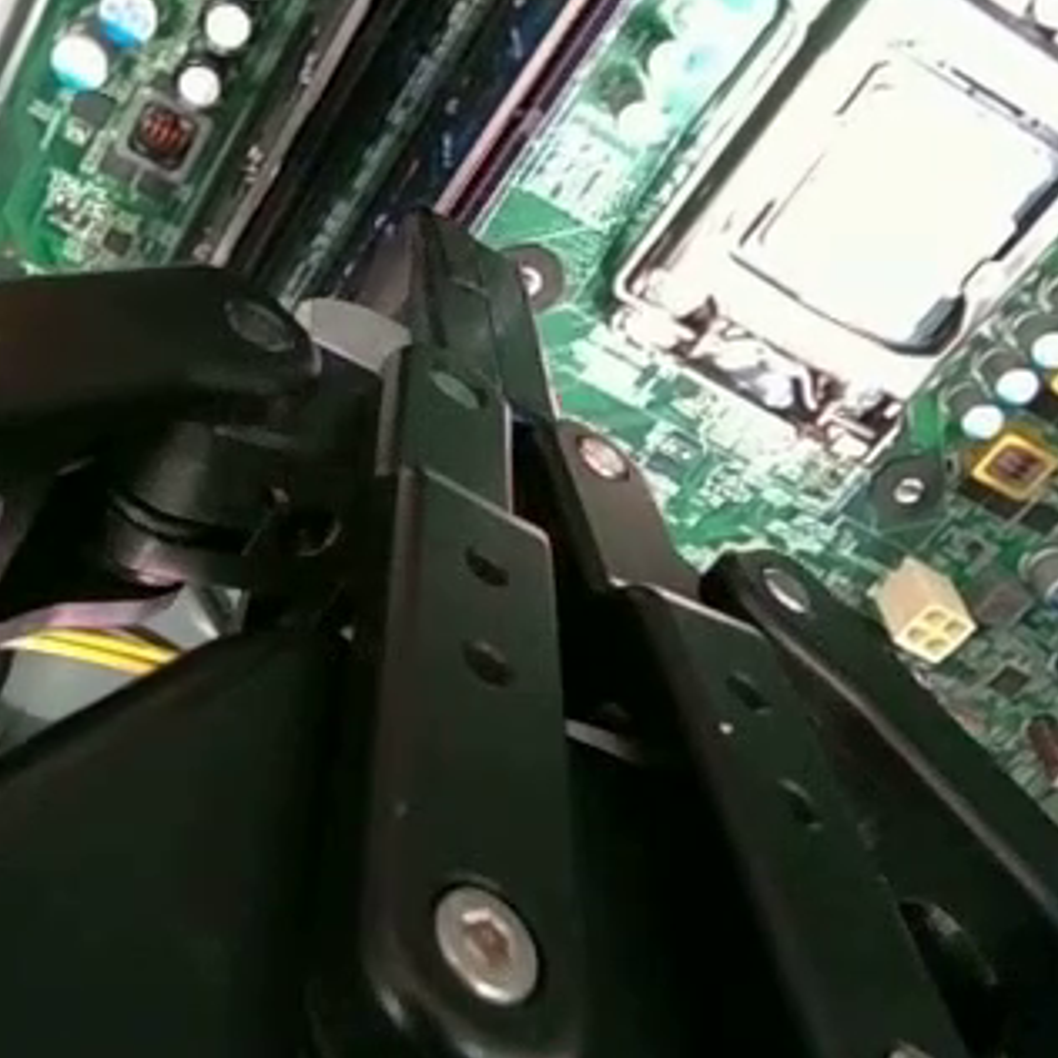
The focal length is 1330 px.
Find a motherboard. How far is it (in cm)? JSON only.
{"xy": [962, 219], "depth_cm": 18.9}
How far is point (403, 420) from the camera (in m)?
0.110
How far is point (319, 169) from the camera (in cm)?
18.7
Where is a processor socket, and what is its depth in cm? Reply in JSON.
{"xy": [909, 142], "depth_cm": 18.4}
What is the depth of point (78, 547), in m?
0.110
